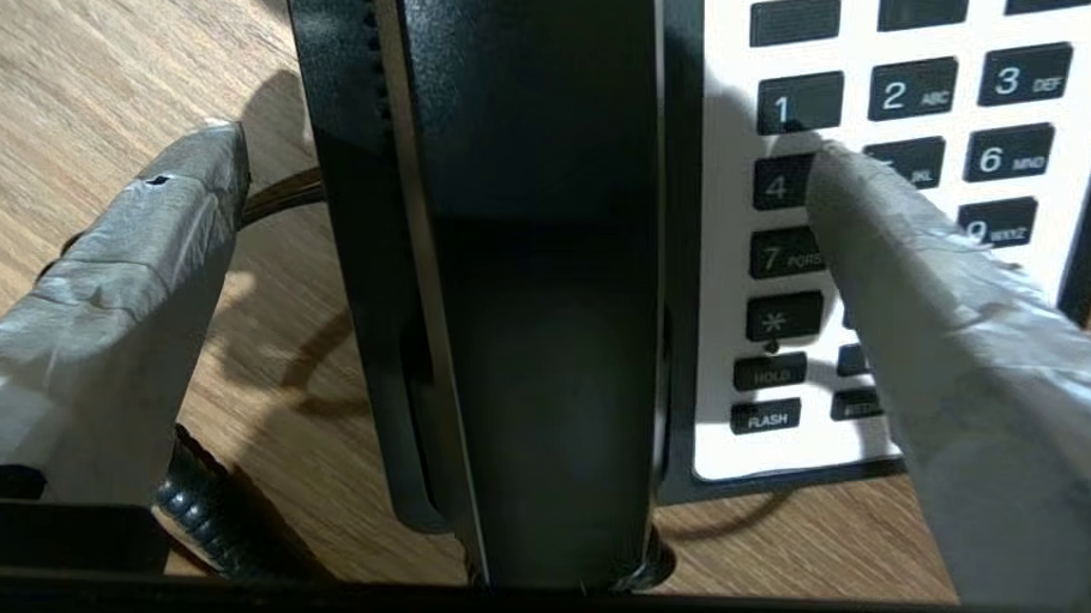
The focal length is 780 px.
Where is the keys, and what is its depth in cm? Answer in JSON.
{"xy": [898, 100], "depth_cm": 14.0}
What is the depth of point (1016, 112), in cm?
14.1
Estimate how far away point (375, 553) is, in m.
0.229
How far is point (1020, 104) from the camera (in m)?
0.141
